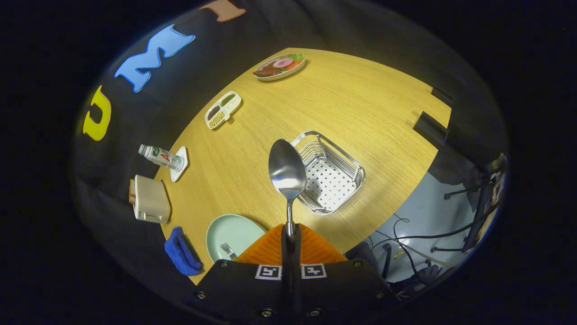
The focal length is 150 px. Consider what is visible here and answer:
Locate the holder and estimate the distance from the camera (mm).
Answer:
[332,181], 247 mm

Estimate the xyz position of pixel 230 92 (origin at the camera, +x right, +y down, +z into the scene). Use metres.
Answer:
(-0.264, -0.374, 0.517)

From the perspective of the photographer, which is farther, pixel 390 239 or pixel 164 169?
pixel 390 239

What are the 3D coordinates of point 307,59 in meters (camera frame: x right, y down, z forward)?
(0.065, -0.517, 0.447)

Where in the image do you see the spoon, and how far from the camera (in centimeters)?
(286, 174), 14.0 centimeters

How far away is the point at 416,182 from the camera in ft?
0.63

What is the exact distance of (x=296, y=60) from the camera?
0.43 meters

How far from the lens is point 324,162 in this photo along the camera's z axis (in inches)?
10.47

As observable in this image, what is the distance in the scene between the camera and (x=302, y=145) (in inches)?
11.97

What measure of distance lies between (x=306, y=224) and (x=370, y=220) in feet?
0.36

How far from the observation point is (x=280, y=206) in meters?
0.27

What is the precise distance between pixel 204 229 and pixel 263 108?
1.430ft

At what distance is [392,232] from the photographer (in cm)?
71.9

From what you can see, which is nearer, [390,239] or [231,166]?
[231,166]

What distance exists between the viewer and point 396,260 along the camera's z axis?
1.934 ft

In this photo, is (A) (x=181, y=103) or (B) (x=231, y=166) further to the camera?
(A) (x=181, y=103)

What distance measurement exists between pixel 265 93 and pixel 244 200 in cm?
39.3

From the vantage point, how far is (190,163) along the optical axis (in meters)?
0.46

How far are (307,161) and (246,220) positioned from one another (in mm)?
176
